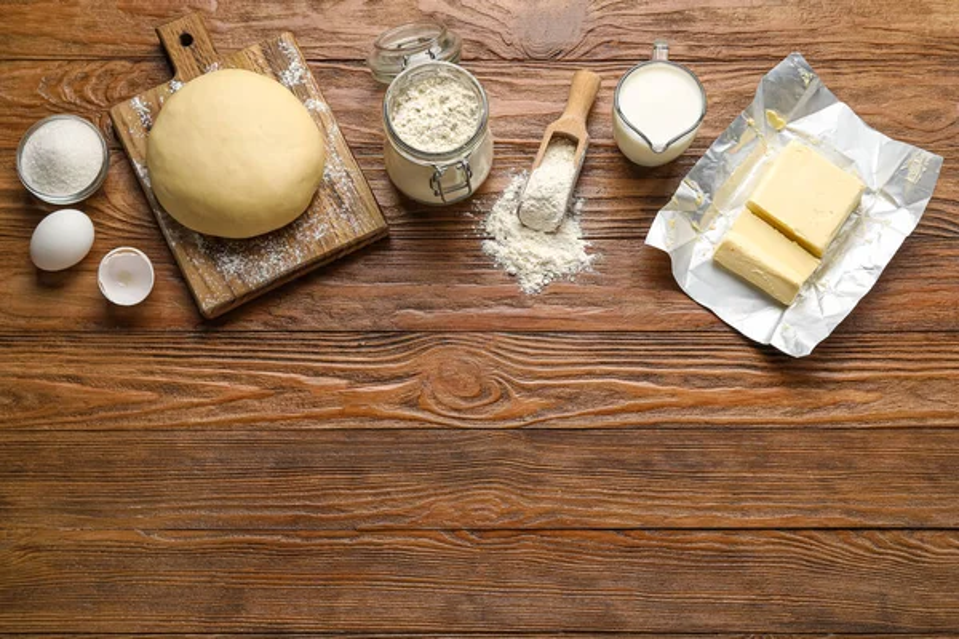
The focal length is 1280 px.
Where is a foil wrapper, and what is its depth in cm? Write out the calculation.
Position in the image: (742, 171)
Endpoints: (707, 305), (867, 127)
Span in the image = sqrt((867 - 707)^2 + (305 - 127)^2) = 239 px
Physical span ≈ 18.9 cm
Distance = focal length * physical span / span in the image = 1280 * 18.9 / 239 = 101.2 cm
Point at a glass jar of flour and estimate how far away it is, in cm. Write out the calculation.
Position in the image: (432, 115)
Endpoints: (411, 26), (451, 202)
Span in the image = sqrt((451 - 411)^2 + (202 - 26)^2) = 180 px
Physical span ≈ 13.7 cm
Distance = focal length * physical span / span in the image = 1280 * 13.7 / 180 = 97.4 cm
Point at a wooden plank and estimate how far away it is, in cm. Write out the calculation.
Position in the image: (286, 245)
Endpoints: (175, 21), (296, 277)
Span in the image = sqrt((296 - 175)^2 + (277 - 21)^2) = 283 px
Physical span ≈ 22.1 cm
Distance = focal length * physical span / span in the image = 1280 * 22.1 / 283 = 100.0 cm
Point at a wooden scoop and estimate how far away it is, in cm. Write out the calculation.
Position in the image: (571, 133)
Endpoints: (541, 229), (588, 71)
Span in the image = sqrt((588 - 541)^2 + (229 - 71)^2) = 165 px
Physical span ≈ 13.0 cm
Distance = focal length * physical span / span in the image = 1280 * 13.0 / 165 = 100.8 cm
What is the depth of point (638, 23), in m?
1.043
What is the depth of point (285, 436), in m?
1.003
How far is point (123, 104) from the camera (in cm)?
101.4
